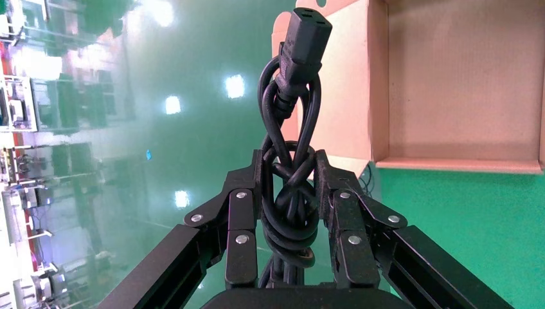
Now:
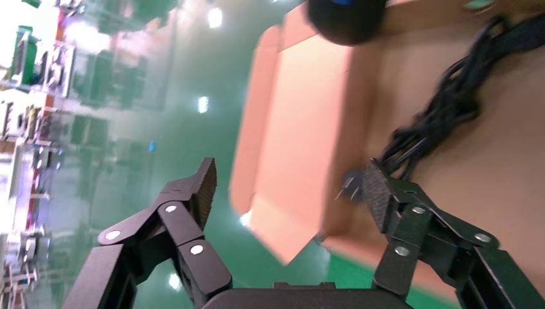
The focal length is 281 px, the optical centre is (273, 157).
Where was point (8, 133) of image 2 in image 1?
out of view
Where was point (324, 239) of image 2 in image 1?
[375, 164]
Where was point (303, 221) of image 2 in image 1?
[355, 155]
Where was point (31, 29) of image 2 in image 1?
out of view
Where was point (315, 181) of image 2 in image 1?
[358, 124]
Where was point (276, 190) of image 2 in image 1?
[323, 142]
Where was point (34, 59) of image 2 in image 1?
out of view
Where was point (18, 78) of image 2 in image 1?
out of view
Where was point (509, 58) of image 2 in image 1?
out of view
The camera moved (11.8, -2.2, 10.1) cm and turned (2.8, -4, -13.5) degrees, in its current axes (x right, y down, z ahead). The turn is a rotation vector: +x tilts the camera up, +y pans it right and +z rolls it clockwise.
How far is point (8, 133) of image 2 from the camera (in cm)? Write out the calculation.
Same point in image 1: out of view, so can't triangulate
Estimated depth ≈ 315.4 cm
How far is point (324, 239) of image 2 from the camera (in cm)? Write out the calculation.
Same point in image 1: (375, 164)
Lens distortion: small
Corrected for the turn = (375, 164) rotated by (-2.8, 4, 13.5) degrees = (392, 205)
Shift in x = 392 − 324 = 68 px
Pixels from centre = 392 − 273 = 119 px
Depth = (focal length × move right − pixels from centre × move ahead) ÷ shift = (281 × 11.8 − 119 × 10.1) ÷ 68 = (3315.8 − 1201.9) ÷ 68 = 2113.9 ÷ 68 = 31.1 cm
